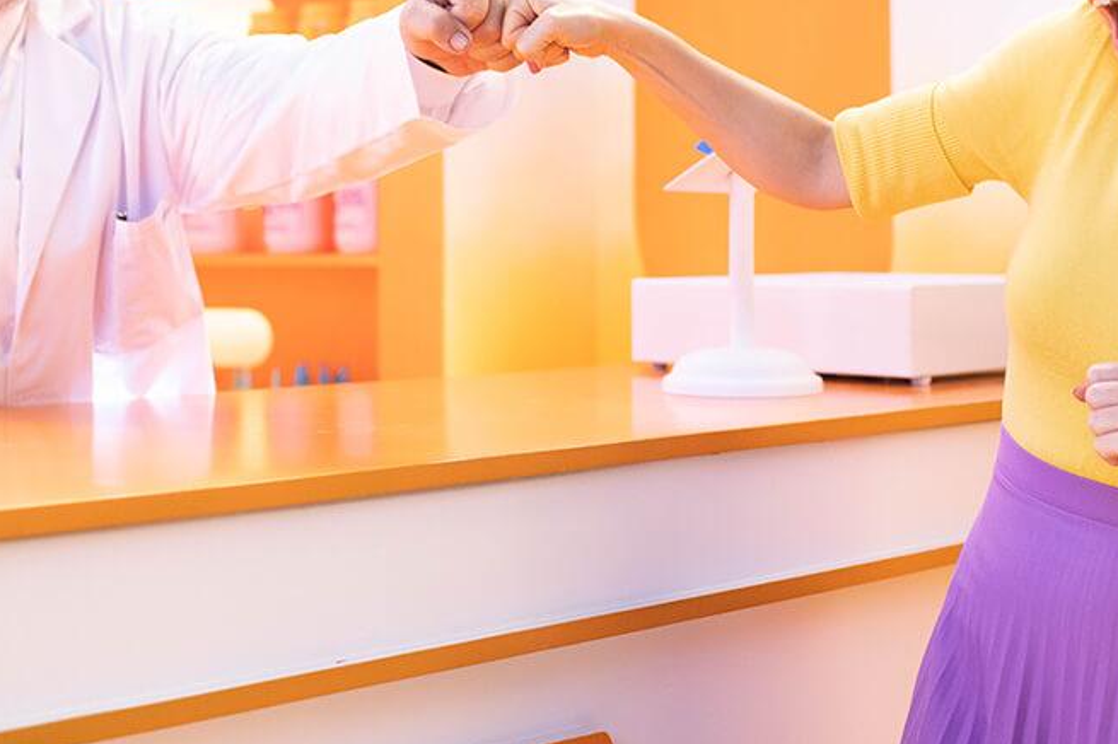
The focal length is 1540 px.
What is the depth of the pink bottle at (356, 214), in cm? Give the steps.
Edge pixels: (354, 184), (353, 255)
Physical span ≈ 17.5 cm
Span in the image = √((354 − 353)² + (255 − 184)²) = 71 px
Distance from the camera = focal length × physical span / span in the image = 1540 × 17.5 / 71 = 379.6 cm
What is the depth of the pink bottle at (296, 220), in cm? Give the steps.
Edge pixels: (261, 224), (330, 224)
Physical span ≈ 17.4 cm
Span in the image = 330 − 261 = 69 px
Distance from the camera = focal length × physical span / span in the image = 1540 × 17.4 / 69 = 388.3 cm
